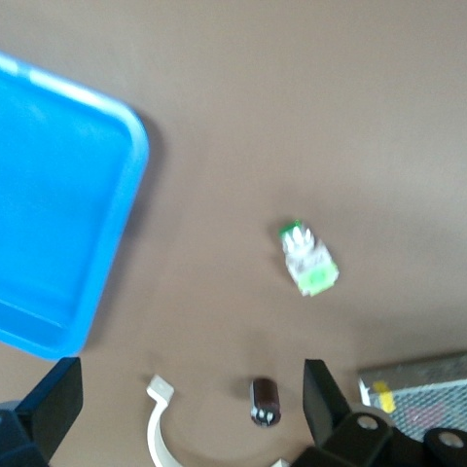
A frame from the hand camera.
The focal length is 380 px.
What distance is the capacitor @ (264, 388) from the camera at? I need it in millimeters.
386
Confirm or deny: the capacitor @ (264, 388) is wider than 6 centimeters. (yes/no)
no
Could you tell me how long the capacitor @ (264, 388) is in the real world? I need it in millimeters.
49
